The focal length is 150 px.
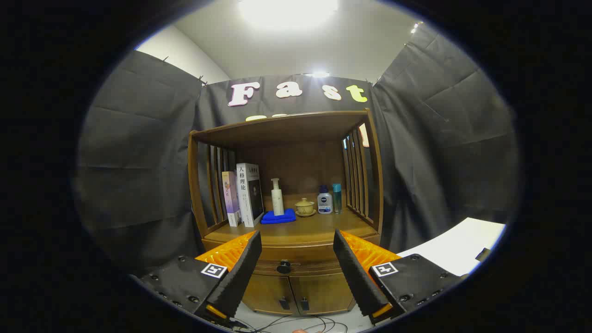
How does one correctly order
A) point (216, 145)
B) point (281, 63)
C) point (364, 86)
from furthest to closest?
point (281, 63), point (364, 86), point (216, 145)

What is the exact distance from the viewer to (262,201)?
70.6cm

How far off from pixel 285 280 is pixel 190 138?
59.7cm

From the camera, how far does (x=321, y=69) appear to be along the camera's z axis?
6.221 ft

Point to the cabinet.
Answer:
(286,203)

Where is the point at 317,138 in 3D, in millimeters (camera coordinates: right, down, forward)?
(79, -173, 639)

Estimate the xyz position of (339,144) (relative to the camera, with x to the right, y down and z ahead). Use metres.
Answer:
(0.194, -0.158, 0.711)

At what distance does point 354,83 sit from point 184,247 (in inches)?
91.23

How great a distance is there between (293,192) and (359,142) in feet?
1.313

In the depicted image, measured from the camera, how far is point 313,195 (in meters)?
0.706

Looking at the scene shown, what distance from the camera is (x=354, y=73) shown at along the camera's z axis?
188.1 cm

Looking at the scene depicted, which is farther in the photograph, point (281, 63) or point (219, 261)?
point (281, 63)

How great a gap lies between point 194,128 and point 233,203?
942mm

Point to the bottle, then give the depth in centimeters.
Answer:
(324, 201), 60.7 centimeters

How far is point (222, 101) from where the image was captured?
43.49 inches

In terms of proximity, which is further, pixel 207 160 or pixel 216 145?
pixel 216 145

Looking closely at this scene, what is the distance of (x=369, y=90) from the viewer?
1375 millimetres

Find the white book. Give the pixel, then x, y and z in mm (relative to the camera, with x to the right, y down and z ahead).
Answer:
[249, 194], at (-182, 89, 516)

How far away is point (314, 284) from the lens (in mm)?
349

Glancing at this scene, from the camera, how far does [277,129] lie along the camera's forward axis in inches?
18.72
